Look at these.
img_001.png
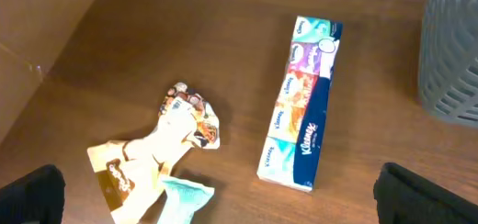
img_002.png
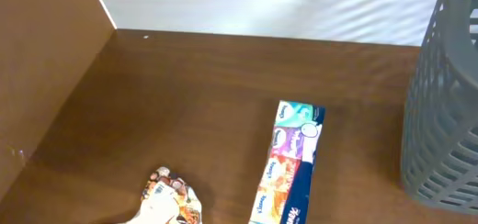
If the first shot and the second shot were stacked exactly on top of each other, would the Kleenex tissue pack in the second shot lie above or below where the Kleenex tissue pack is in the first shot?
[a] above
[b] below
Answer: [b] below
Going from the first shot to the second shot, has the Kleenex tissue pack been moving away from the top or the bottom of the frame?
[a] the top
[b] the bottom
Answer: [a] the top
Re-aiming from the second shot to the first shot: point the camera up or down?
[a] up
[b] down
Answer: [b] down
